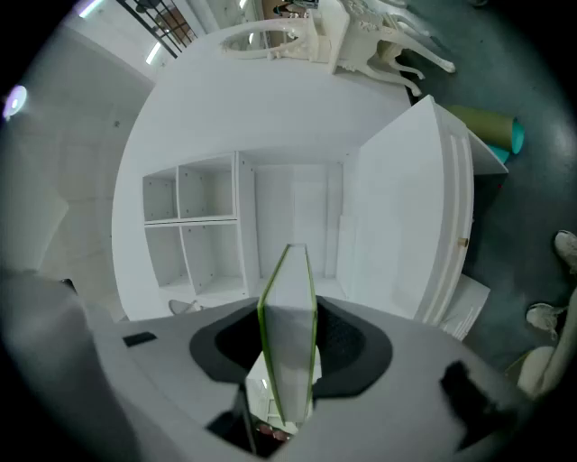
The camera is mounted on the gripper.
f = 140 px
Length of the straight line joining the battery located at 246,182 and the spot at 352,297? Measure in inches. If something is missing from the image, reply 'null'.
null

Point to a book, then give the depth in inches. If something is missing from the image, reply 'null'.
288,333, 3.0 inches

